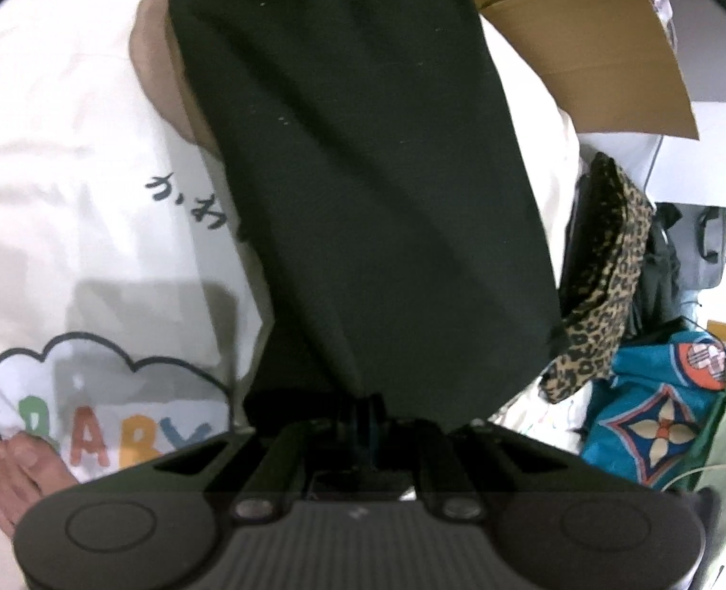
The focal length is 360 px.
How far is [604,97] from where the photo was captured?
0.273 m

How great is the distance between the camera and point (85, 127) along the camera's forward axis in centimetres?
10.8

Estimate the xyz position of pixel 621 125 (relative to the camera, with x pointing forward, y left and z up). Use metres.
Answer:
(0.285, -0.292, 0.198)

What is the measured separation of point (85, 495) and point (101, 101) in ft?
0.515

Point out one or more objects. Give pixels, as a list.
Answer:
- teal patterned cloth (656, 410)
- leopard-print cloth (600, 290)
- black garment (372, 184)

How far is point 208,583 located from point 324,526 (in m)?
0.024

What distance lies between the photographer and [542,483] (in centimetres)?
6.2

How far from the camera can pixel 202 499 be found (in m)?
0.055

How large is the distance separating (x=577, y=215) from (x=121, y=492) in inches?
18.36

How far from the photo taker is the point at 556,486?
0.059m

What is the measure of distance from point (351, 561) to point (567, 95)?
1.490 ft

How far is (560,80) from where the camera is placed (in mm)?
297

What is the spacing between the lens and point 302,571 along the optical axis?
0.042 metres

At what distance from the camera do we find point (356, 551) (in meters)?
0.046

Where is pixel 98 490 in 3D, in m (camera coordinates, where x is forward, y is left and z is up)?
(0.049, 0.055, -0.039)
